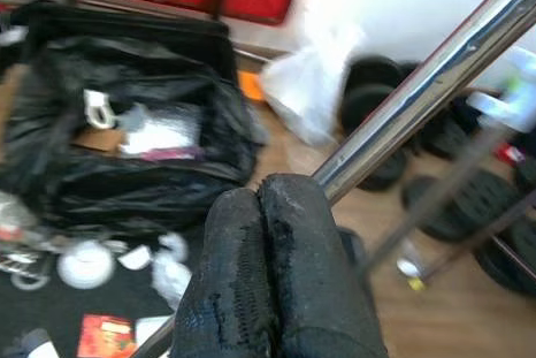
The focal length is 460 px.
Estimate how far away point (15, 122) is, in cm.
79.7
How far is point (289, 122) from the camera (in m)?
1.271
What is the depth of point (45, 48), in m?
0.916
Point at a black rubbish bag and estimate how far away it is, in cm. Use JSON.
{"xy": [155, 61], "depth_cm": 97.9}
